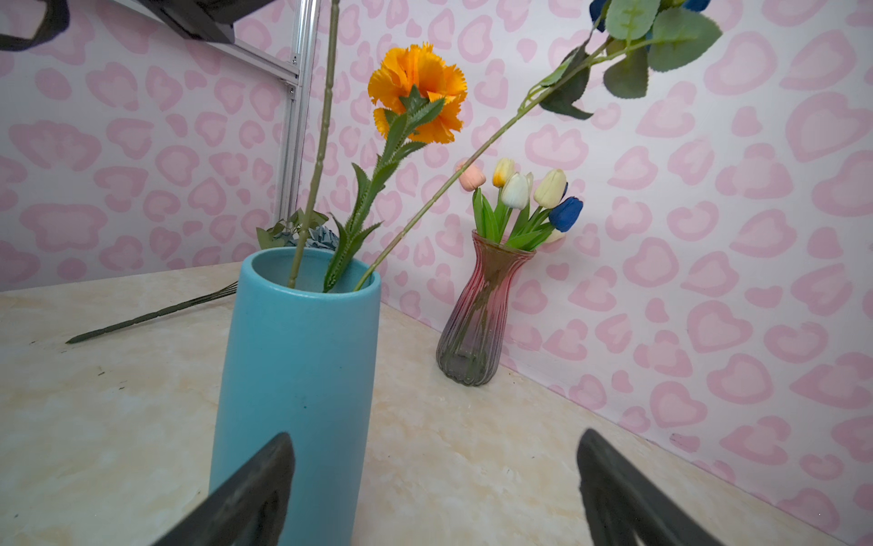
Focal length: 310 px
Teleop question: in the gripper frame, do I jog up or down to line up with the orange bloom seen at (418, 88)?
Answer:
up
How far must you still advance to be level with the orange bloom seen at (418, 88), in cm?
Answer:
about 20.5 cm
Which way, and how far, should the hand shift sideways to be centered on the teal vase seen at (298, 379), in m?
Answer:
left: 0.063 m
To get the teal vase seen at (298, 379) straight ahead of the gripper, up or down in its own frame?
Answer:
down
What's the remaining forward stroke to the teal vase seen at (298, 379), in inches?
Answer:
about 1.9 in
